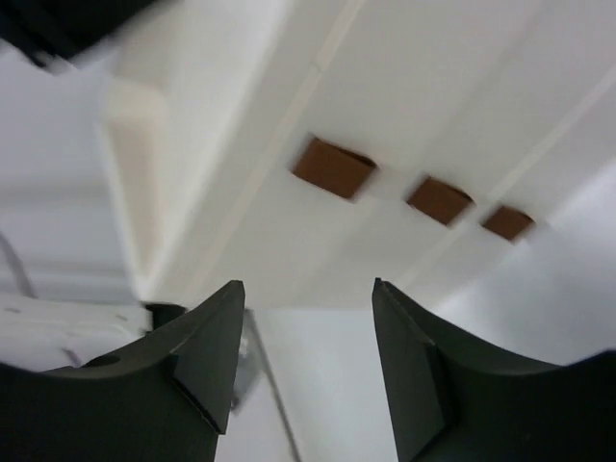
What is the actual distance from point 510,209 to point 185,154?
0.214 meters

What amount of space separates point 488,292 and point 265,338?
0.377 meters

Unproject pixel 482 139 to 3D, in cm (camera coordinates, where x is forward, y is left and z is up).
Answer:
(19.1, -8.5, 4.9)

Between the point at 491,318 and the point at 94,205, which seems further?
the point at 94,205

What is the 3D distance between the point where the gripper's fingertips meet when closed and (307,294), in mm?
107

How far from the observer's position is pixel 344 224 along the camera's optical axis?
20.8cm

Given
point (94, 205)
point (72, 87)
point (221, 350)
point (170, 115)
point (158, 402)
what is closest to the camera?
point (158, 402)

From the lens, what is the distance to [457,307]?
33.0cm

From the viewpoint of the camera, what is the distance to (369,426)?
0.392 metres

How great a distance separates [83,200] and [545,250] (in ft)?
2.651

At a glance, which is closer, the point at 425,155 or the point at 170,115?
the point at 425,155

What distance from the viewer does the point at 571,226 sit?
0.875 feet

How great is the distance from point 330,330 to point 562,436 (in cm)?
43.5

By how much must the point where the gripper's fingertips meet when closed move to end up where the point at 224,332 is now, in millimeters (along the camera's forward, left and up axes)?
(-34, 25, -8)

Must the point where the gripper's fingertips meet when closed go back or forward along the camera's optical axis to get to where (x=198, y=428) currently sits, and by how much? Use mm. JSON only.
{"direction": "back", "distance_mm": 61}

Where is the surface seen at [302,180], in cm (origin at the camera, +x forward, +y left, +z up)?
(17.4, 0.6, 2.5)

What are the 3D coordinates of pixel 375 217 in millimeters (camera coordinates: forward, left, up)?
(211, -34, 10)

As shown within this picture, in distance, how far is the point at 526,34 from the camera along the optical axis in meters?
0.154

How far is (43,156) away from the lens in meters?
0.680

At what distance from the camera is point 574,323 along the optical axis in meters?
0.256

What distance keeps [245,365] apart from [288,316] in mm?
114

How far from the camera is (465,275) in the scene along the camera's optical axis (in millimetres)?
303

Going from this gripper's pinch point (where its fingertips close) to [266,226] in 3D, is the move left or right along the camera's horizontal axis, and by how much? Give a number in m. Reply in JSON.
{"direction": "left", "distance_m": 0.022}

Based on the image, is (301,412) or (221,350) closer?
(221,350)

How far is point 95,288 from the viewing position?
921 millimetres

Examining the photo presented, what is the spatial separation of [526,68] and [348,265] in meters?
0.139

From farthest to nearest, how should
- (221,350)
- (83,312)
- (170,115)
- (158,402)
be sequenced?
1. (83,312)
2. (170,115)
3. (221,350)
4. (158,402)
